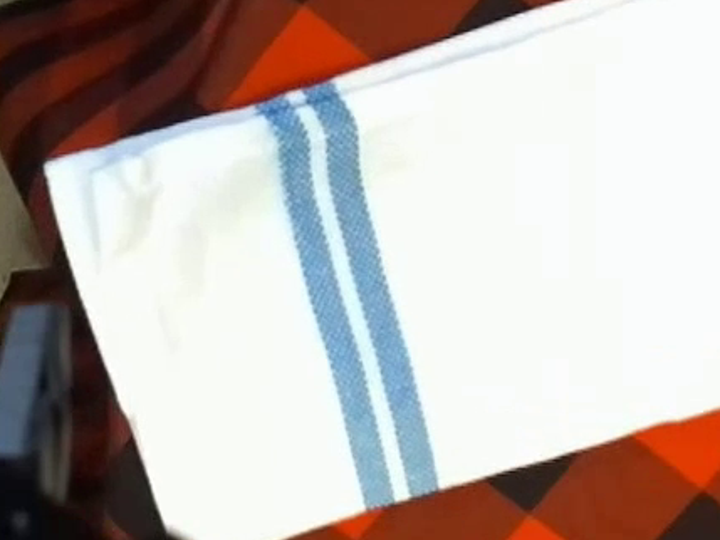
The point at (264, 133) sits 352 mm from the camera.
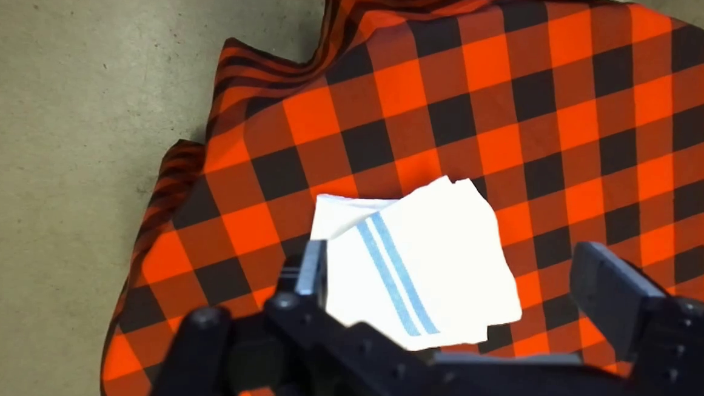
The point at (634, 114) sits 426 mm from the camera.
